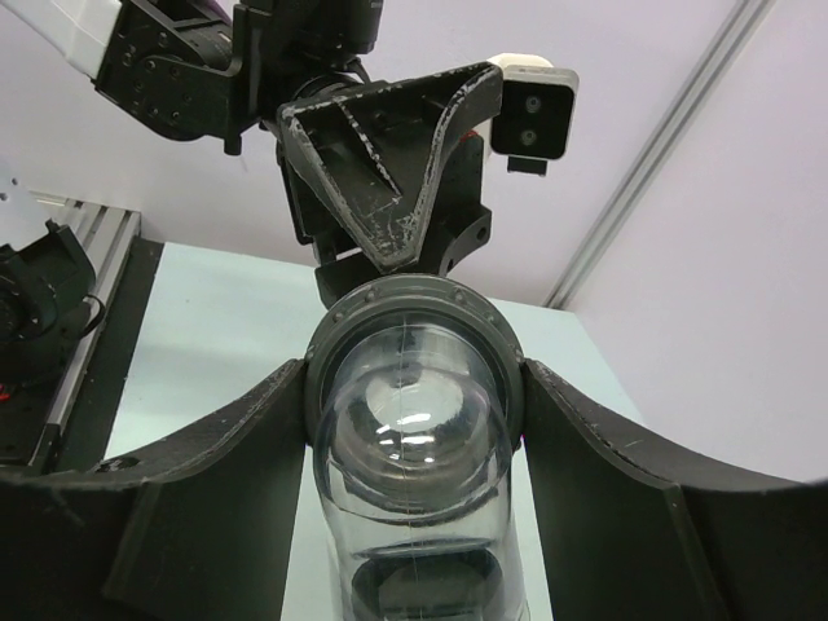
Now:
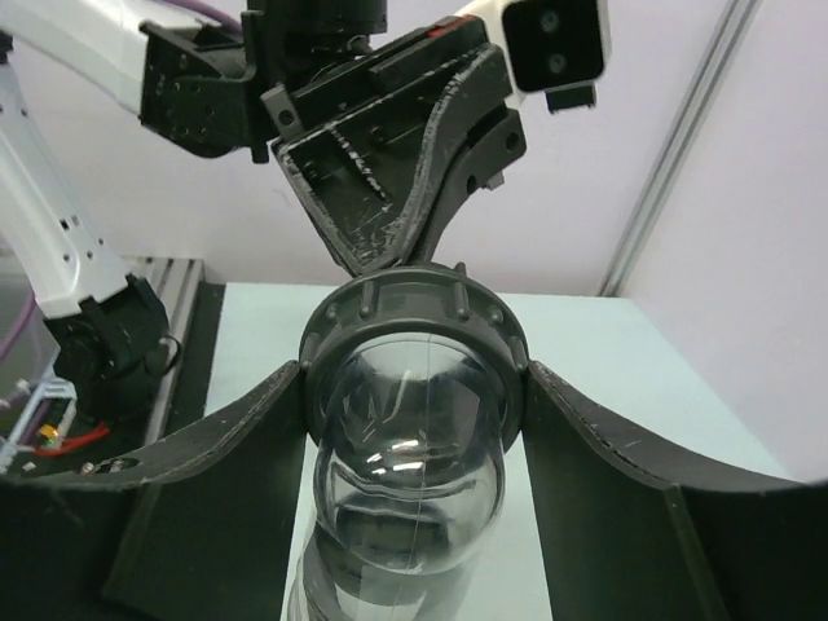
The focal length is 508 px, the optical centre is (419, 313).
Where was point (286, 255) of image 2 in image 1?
[235, 221]
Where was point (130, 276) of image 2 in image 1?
[50, 223]
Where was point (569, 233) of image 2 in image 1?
[527, 241]
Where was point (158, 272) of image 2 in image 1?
[87, 220]
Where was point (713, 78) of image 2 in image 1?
[686, 113]
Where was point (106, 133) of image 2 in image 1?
[41, 53]
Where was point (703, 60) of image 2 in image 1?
[679, 93]
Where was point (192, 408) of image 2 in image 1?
[111, 377]
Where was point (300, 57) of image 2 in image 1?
moved
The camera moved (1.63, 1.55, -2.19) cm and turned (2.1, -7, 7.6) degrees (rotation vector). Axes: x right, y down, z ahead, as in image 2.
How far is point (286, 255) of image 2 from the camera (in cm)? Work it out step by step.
Match in image 1: (235, 221)
Lens distortion: small
Without the rotation = (235, 221) rotated by (-2.1, 7, -7.6) degrees = (294, 263)
Parallax in x = 294 - 286 = 8 px, too small to triangulate
Estimated depth: about 80.8 cm
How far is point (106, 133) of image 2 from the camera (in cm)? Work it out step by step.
Match in image 1: (41, 53)
Lens distortion: small
Without the rotation = (41, 53) rotated by (-2.1, 7, -7.6) degrees = (108, 139)
Parallax in y = 139 - 133 = 6 px, too small to triangulate
Estimated depth: about 65.6 cm
